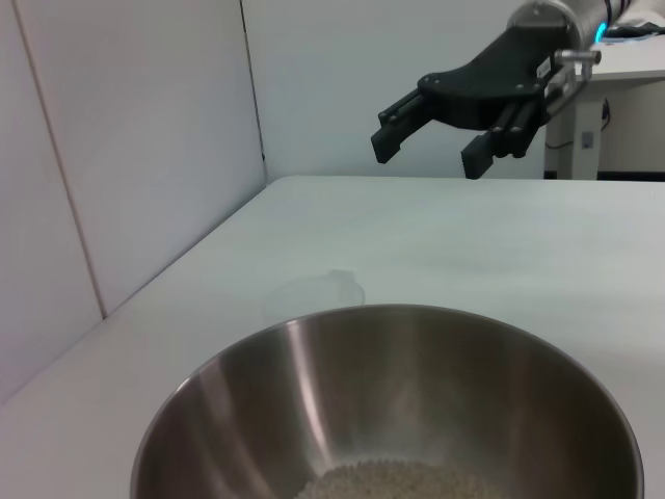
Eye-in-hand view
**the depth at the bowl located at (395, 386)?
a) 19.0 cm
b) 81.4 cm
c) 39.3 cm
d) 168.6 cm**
c

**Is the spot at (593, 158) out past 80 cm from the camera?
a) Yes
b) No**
a

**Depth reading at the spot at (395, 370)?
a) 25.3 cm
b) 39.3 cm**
b

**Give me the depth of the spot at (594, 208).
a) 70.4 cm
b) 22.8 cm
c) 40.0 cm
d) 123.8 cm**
a

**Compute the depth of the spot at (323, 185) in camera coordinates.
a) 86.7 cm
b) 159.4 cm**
a

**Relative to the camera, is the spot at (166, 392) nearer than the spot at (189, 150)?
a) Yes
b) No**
a

